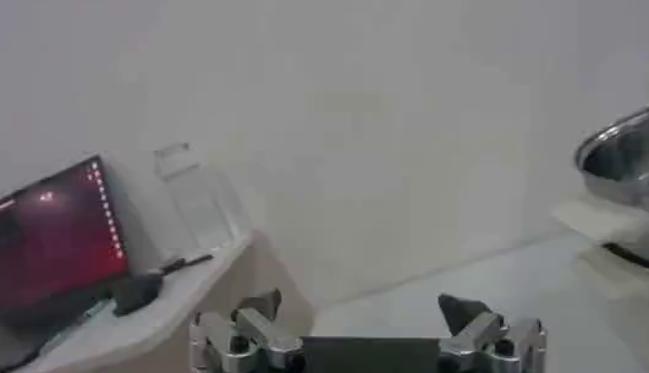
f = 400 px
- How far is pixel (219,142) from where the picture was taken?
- 78 centimeters
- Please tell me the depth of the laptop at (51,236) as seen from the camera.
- 86 centimeters
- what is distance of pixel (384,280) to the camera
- 79 centimeters
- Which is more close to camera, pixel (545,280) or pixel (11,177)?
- pixel (545,280)
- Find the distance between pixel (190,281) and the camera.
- 64 centimeters
